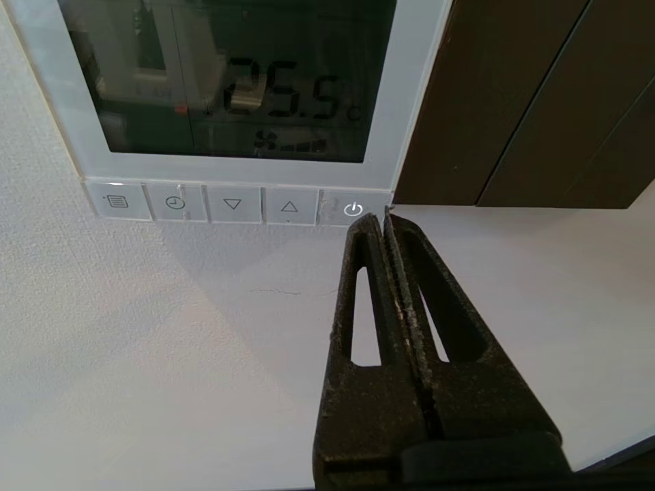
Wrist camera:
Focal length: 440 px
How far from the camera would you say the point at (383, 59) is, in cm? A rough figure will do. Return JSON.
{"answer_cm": 9}
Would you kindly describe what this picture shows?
A black two-fingered gripper points up toward the buttons of a digital thermostat on a white wall, with dark brown panels to the right.
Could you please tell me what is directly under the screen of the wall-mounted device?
A row of buttons
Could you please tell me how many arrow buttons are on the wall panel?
Two
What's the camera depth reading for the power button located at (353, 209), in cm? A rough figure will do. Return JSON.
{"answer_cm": 12}
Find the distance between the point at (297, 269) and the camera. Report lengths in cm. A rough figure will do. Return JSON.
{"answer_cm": 17}
